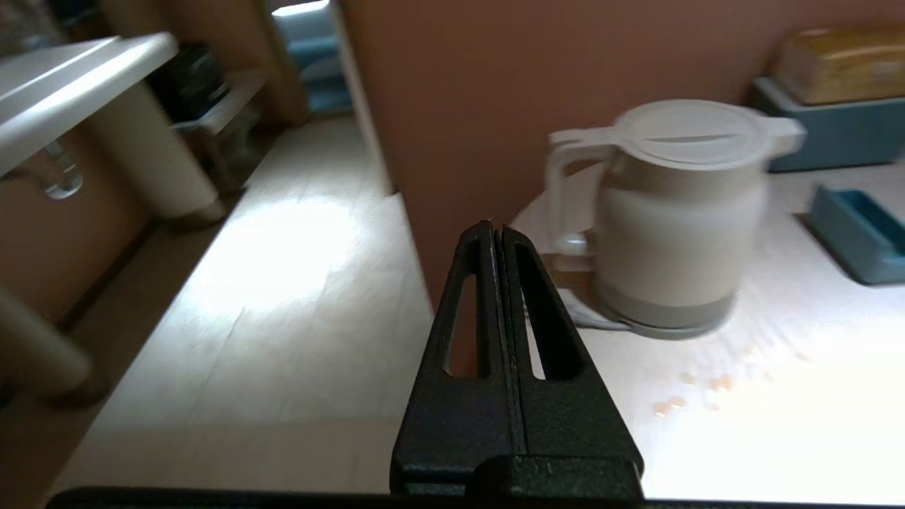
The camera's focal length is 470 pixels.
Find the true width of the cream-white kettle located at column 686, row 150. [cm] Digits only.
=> 19
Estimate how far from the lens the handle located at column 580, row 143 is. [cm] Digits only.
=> 41
